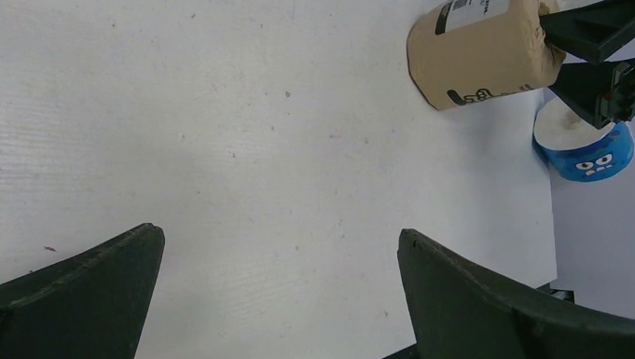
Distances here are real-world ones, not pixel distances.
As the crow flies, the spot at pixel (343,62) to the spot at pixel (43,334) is 12 inches.
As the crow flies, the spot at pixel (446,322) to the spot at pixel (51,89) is 8 inches.
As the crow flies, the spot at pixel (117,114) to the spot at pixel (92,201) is 2 inches.
